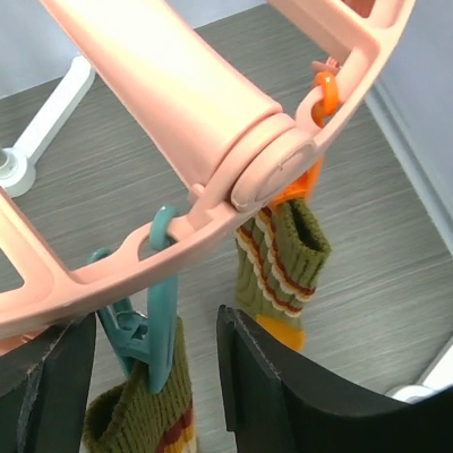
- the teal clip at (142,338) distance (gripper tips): 0.8 centimeters
